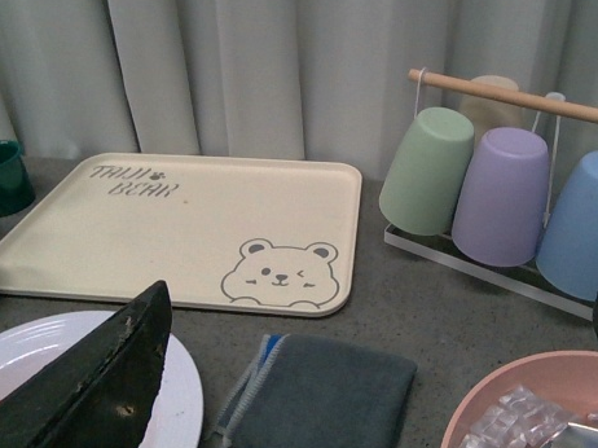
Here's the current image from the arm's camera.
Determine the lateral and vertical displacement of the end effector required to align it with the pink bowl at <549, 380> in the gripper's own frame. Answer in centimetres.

Move 12.5cm to the right and 19.1cm down.

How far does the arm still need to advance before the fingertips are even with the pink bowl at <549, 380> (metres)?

Close to 0.132m.

